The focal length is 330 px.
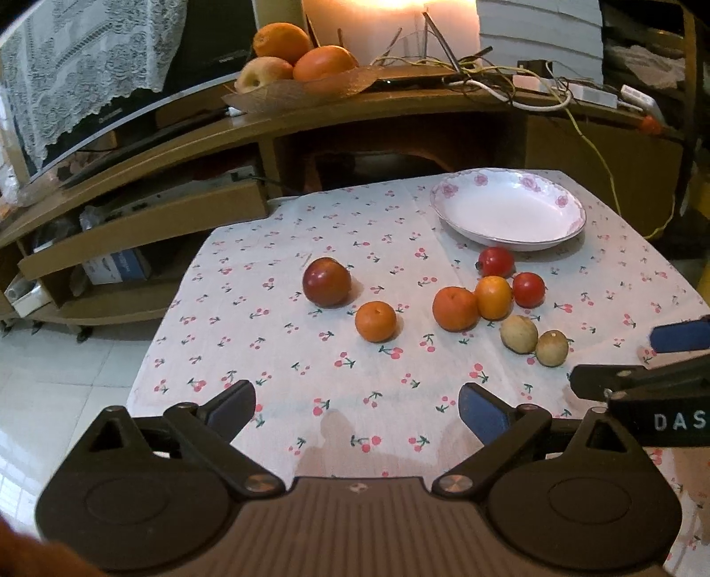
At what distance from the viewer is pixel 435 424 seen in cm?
19.6

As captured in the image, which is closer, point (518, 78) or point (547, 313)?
point (547, 313)

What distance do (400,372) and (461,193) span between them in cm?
26.2

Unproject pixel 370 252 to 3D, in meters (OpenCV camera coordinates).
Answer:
(0.013, -0.057, 0.343)

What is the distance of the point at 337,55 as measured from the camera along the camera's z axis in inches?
13.20

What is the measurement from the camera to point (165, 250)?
2.141 feet

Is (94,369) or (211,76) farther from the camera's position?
(94,369)

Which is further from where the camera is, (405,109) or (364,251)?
(405,109)

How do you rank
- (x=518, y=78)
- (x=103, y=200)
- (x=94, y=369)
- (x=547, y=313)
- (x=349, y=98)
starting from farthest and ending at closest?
1. (x=94, y=369)
2. (x=518, y=78)
3. (x=103, y=200)
4. (x=349, y=98)
5. (x=547, y=313)

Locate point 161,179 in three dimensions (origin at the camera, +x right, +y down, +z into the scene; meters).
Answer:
(-0.346, -0.225, 0.475)

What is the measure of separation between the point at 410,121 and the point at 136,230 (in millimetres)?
507

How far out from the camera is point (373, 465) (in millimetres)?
181

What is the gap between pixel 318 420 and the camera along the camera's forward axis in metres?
0.208

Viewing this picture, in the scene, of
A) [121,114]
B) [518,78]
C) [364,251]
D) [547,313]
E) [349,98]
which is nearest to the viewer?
[547,313]

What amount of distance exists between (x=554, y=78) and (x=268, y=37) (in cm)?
51.4

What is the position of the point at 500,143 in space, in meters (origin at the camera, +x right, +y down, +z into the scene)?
(0.263, -0.302, 0.515)

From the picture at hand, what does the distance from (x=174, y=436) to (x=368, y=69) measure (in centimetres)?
43.0

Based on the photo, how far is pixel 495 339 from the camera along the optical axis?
0.237m

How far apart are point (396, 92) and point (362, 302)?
36.6 centimetres

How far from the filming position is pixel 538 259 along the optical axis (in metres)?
0.296

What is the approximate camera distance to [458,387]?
0.213m

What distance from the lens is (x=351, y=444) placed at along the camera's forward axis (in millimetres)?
193

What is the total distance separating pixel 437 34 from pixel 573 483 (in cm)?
72.7
